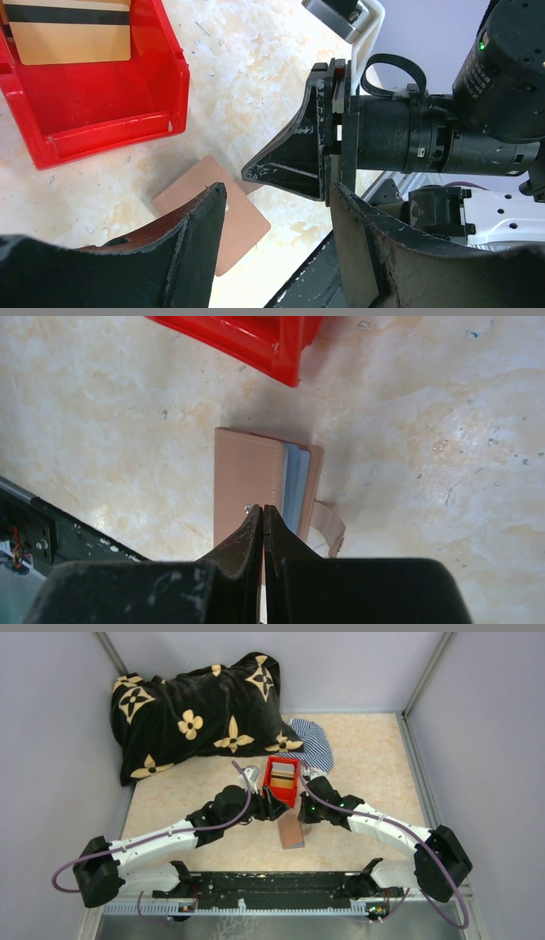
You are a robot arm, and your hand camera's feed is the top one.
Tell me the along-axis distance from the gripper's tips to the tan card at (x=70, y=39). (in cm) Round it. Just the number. 14
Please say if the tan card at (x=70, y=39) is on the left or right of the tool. left
